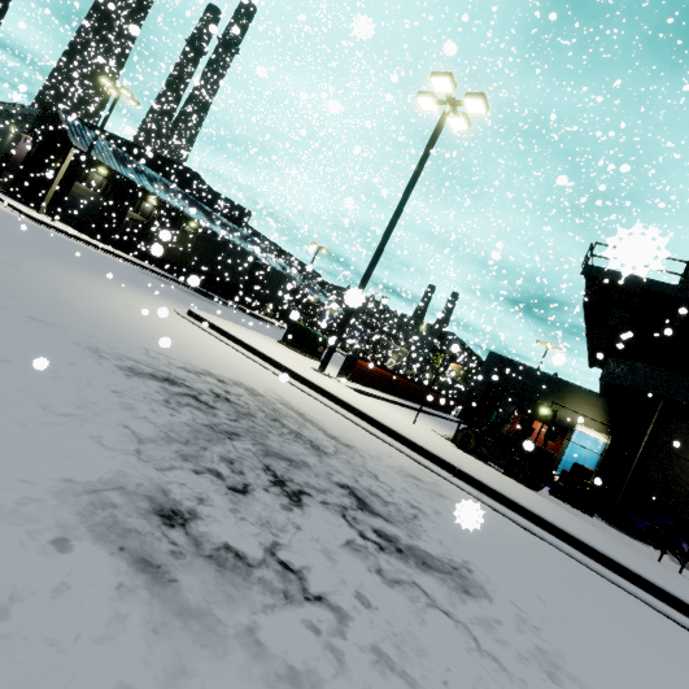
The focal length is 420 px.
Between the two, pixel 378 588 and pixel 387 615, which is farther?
pixel 378 588

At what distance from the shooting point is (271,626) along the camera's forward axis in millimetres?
2182

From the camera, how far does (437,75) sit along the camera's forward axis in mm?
12360

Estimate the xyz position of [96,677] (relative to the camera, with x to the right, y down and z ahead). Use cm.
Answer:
(-88, 118, 154)

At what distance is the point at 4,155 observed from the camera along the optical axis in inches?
1425

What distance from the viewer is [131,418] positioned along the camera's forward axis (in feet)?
12.5

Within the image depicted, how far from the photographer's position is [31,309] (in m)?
5.75

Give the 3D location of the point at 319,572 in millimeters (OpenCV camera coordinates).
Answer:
(-163, 1513, 2838)

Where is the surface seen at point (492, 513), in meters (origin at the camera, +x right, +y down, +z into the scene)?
(2.44, 2.77, 6.95)

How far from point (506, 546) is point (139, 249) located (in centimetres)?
3859

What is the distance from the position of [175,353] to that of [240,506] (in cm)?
482

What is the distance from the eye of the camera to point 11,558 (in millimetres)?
1838

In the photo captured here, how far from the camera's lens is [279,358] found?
11777mm

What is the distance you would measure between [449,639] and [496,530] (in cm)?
357

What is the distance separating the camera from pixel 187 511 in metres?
2.80

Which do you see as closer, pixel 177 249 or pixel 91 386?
pixel 91 386

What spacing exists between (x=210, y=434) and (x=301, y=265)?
6914 cm

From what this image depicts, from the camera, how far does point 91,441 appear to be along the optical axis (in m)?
3.10

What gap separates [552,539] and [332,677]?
19.7 feet

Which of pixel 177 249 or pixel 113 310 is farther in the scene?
pixel 177 249

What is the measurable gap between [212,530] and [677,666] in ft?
16.0

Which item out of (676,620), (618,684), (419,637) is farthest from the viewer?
(676,620)

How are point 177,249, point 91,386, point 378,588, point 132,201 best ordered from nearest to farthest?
point 378,588 < point 91,386 < point 177,249 < point 132,201
